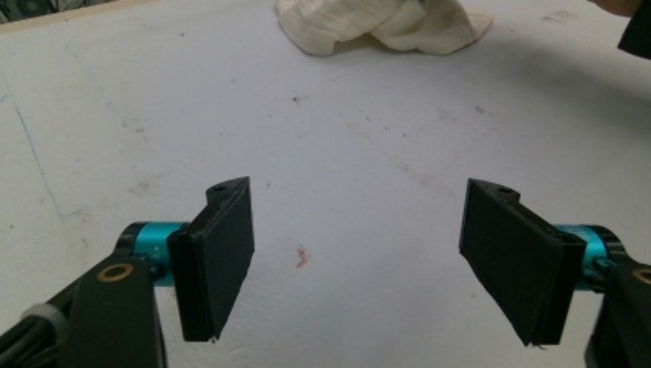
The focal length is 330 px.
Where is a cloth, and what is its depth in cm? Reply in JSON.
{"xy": [430, 26], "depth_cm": 31.7}
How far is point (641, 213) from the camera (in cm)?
20.6
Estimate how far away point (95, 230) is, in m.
0.180
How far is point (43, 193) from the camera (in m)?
0.195
